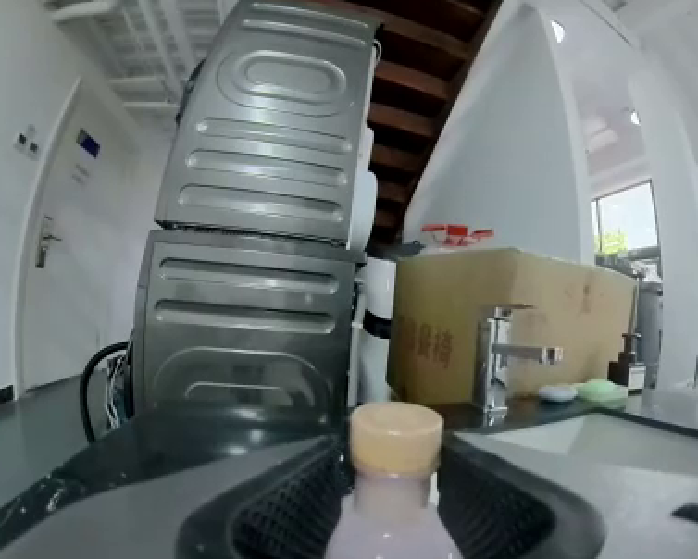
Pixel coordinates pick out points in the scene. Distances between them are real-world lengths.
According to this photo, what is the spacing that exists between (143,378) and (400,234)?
7.457 feet

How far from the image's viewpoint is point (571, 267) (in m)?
0.477

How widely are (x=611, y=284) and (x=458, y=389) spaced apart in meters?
0.475

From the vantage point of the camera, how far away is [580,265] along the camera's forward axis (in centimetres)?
48.3

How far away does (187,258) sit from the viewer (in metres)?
0.613

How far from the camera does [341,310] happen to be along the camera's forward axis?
2.190ft

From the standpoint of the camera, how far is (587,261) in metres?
0.803

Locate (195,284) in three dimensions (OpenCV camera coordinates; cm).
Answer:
(-35.0, 0.6, 61.0)

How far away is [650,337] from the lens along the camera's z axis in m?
1.040

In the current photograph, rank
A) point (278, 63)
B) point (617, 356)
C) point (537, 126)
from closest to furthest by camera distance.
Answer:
point (617, 356) < point (278, 63) < point (537, 126)

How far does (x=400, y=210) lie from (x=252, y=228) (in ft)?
6.149

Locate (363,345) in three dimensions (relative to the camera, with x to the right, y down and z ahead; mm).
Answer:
(66, 308, 1280)

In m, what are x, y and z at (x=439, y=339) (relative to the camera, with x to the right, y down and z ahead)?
(0.217, 0.144, 0.635)

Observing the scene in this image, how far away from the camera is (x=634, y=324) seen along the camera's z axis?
55.5cm

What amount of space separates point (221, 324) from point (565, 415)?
2.325 feet

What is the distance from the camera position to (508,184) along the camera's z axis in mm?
1226

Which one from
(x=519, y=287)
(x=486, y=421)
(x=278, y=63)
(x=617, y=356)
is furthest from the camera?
(x=278, y=63)

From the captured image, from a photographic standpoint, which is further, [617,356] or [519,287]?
[617,356]

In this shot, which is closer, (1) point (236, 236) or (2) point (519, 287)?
(2) point (519, 287)

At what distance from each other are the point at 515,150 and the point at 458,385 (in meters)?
1.236

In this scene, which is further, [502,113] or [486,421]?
[502,113]

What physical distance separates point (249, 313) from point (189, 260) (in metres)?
0.184

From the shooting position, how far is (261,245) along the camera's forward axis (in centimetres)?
64.7
